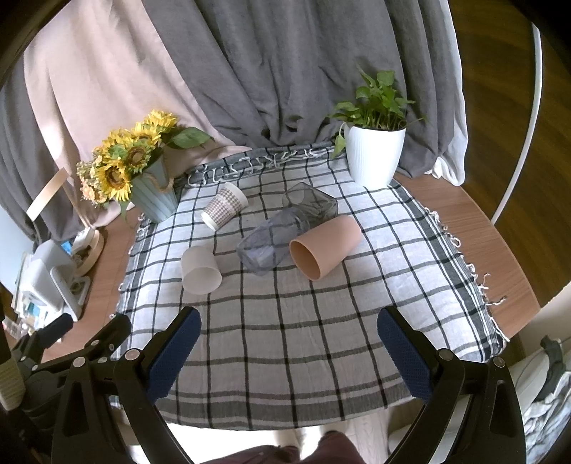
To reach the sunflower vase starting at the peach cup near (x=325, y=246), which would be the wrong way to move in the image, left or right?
Right
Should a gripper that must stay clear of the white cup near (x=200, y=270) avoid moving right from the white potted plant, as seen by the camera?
No
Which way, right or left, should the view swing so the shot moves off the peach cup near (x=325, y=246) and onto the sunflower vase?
Left
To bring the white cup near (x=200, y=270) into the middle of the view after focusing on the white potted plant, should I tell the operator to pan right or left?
Left
